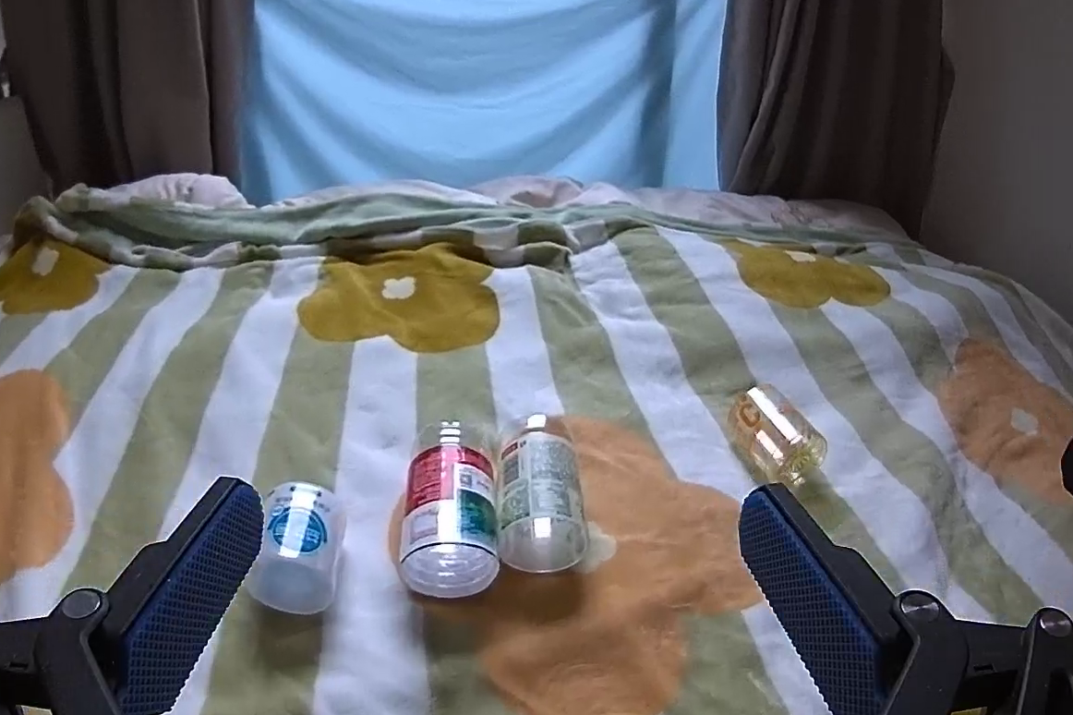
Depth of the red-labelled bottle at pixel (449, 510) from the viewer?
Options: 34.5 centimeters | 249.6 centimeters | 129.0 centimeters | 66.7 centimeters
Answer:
34.5 centimeters
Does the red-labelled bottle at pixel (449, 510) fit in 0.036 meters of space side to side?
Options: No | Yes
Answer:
No
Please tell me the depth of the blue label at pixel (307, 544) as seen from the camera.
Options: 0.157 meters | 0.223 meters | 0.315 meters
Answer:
0.315 meters
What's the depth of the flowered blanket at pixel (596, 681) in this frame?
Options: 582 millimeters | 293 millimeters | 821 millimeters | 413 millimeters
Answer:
293 millimeters
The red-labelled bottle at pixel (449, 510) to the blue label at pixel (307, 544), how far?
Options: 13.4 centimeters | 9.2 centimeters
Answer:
9.2 centimeters
